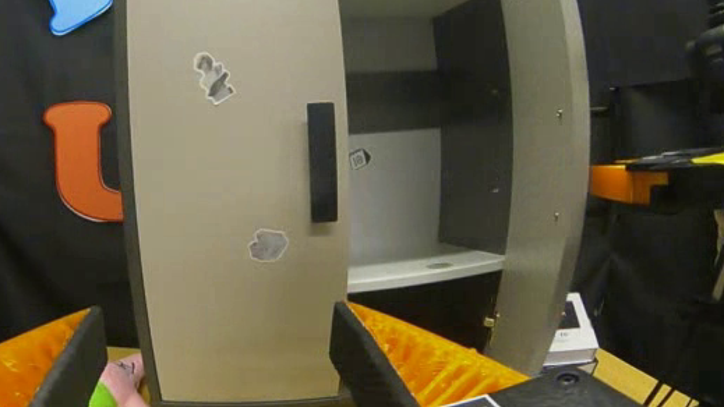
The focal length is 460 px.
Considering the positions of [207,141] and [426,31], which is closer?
[207,141]

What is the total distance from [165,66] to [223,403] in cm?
53.6

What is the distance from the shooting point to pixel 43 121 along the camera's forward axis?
766 mm

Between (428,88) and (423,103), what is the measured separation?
0.114 feet

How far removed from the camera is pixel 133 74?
1.360 feet

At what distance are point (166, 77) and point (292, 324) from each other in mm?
374

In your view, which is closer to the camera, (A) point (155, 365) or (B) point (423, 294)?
(A) point (155, 365)

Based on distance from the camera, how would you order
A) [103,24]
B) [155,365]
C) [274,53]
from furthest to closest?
[103,24], [155,365], [274,53]

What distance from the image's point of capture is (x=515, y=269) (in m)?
0.567

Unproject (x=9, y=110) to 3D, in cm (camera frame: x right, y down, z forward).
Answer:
(-75.3, -20.3, 72.1)

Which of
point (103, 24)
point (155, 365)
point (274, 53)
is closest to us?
point (274, 53)

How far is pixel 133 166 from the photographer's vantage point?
0.441m

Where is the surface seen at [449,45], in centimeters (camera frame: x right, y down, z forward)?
(16.7, -29.8, 72.7)

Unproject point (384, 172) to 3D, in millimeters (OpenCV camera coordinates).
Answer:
(43, -65, 840)

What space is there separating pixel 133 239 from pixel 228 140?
0.174 metres

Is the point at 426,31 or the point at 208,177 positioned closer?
the point at 208,177

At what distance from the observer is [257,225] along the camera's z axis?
0.499 m

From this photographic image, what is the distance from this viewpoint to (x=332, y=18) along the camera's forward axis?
1.516ft

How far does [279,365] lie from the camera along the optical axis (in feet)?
1.870

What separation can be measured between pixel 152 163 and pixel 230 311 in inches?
9.02

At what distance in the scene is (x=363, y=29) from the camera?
2.481 ft

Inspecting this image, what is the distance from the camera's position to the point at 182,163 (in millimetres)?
457

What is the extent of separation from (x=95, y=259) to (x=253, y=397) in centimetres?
56.6
